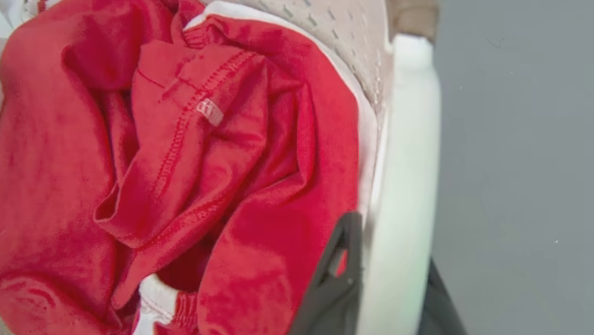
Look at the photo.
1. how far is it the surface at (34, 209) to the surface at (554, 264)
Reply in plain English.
Straight-line distance, the surface at (34, 209) to the surface at (554, 264): 28.7 centimetres.
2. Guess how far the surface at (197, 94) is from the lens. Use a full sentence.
From the lens, the surface at (197, 94) is about 21.5 centimetres away.
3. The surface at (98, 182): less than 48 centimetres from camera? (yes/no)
yes
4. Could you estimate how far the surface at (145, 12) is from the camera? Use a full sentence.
The distance from the camera to the surface at (145, 12) comes out to 24.5 centimetres.
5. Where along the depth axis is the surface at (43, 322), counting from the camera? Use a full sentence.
The distance from the camera to the surface at (43, 322) comes out to 23.3 centimetres.
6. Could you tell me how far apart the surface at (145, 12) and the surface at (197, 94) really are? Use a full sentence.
A straight line from the surface at (145, 12) to the surface at (197, 94) would be 6.7 centimetres long.
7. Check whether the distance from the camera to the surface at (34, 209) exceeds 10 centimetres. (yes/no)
yes
